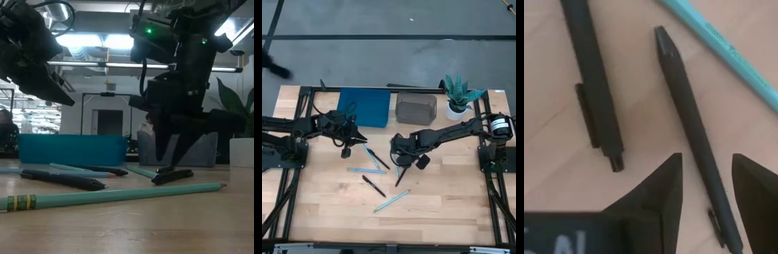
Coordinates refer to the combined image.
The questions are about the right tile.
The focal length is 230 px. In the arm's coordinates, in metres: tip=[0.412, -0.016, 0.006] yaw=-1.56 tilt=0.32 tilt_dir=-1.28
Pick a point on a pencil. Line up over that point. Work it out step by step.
Pencil: pixel (752, 71)
Where the gripper would land: (696, 156)
Gap right in the image ≈ 0.028 m
Gap up in the image ≈ 0.043 m
Image right, in the arm's axes = (cos(yaw), sin(yaw)) = (cos(-1.56), sin(-1.56)) = (0.011, -1.000)
Image up, in the arm's axes = (-sin(yaw), cos(yaw)) = (1.000, 0.011)
Move = gap right × image right + gap up × image up = 0.028 × (0.011, -1.000) + 0.043 × (1.000, 0.011) = (0.043, -0.028) m
Goal = tip + move = (0.412, -0.016) + (0.043, -0.028) = (0.455, -0.044) m
Length of the move = √(0.043² + (-0.028)²) = 0.051 m
Lined up before moving (within 0.02 m)? 0.051 ≥ 0.02, so no
